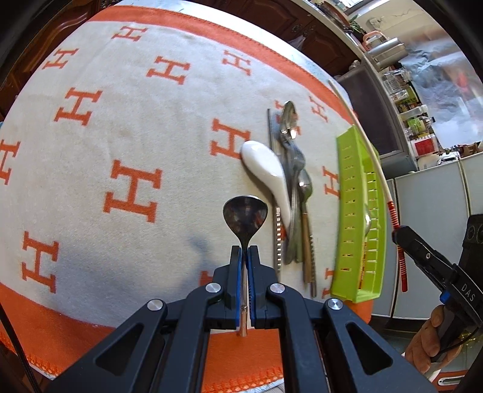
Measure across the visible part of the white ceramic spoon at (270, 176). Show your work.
Real span ~ 8.6 cm
Endpoints: (248, 140), (290, 208)
Apparent span = sqrt((290 - 248)**2 + (208 - 140)**2) = 80 px
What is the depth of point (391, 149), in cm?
54.8
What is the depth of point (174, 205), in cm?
14.9
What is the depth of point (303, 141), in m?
0.249
